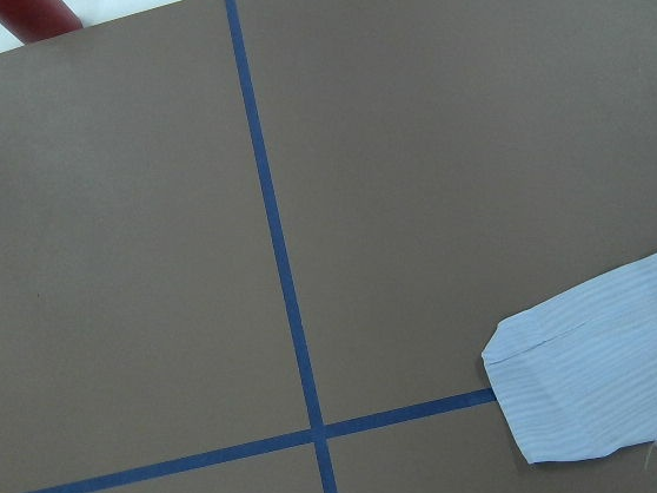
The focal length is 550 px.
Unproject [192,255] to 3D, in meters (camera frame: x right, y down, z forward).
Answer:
(-0.113, 0.007, 0.457)

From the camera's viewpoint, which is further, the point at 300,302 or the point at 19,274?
the point at 19,274

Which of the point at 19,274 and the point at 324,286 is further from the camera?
the point at 19,274

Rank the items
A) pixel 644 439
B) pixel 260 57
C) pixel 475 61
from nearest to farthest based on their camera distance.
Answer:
pixel 644 439, pixel 475 61, pixel 260 57

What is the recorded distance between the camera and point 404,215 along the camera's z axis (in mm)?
440

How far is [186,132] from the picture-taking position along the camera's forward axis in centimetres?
48.4

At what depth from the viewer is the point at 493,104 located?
0.45 meters

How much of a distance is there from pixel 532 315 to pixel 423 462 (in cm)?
13.6

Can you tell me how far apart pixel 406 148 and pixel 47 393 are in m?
0.35

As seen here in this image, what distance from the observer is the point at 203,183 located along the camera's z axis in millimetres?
471

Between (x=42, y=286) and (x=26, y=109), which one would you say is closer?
(x=42, y=286)

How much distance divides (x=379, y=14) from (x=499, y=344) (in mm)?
300

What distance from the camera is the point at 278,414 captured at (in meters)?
0.42

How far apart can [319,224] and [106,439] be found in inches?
9.39

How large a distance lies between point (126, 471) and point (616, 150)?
45.7 cm

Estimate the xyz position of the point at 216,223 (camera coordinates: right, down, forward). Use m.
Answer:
(-0.094, -0.019, 0.461)

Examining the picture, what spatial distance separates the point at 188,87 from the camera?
495mm

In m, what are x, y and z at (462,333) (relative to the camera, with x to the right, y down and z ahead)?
(0.101, 0.066, 0.412)

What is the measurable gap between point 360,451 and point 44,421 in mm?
256

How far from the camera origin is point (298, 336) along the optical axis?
428 millimetres

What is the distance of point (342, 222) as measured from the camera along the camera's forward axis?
446 millimetres

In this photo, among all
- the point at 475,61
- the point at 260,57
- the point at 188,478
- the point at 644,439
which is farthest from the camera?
the point at 260,57

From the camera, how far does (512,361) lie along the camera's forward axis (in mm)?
399
